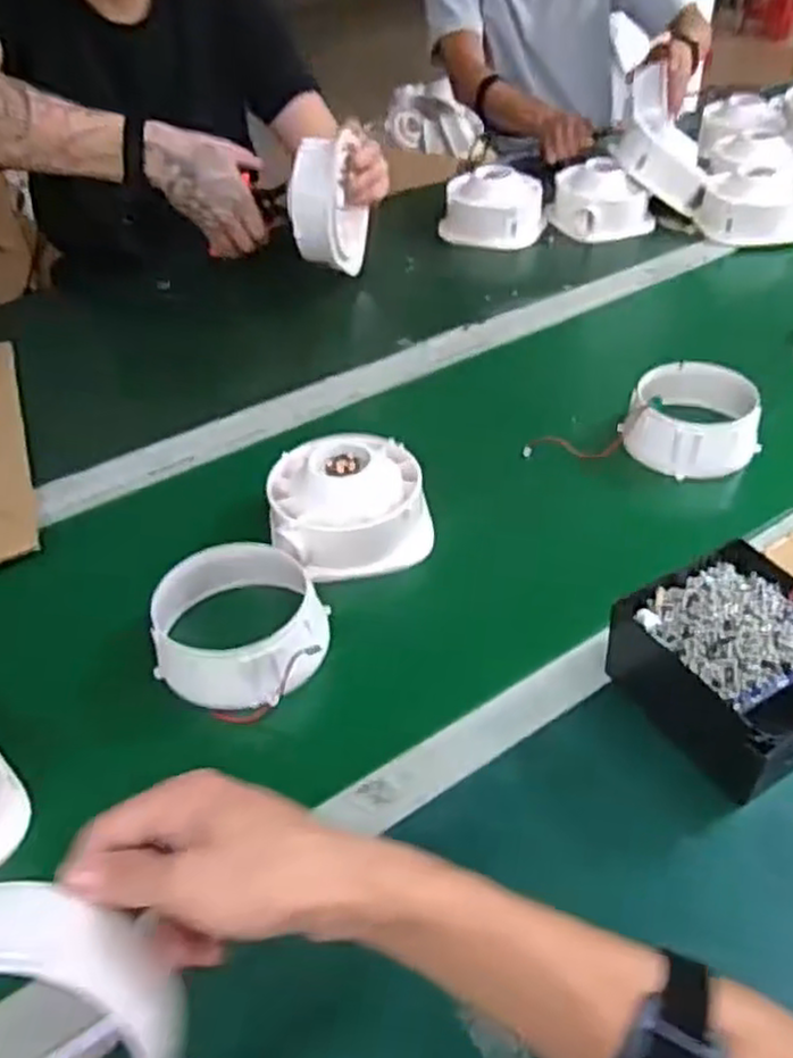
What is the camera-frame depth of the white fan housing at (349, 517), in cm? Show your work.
Edge pixels: (268, 510), (430, 511)
True size across the line of sight ≈ 13.8 cm
Apparent size = √((430 − 268)² + (511 − 510)²) = 162 px
Focal length ≈ 800 px
Distance from the camera = focal length × true size / apparent size = 800 × 13.8 / 162 = 68.1 cm
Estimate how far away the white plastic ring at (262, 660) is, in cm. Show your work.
Edge pixels: (149, 629), (330, 629)
True size across the line of sight ≈ 13.4 cm
Apparent size = 330 − 149 = 181 px
Distance from the camera = focal length × true size / apparent size = 800 × 13.4 / 181 = 59.2 cm
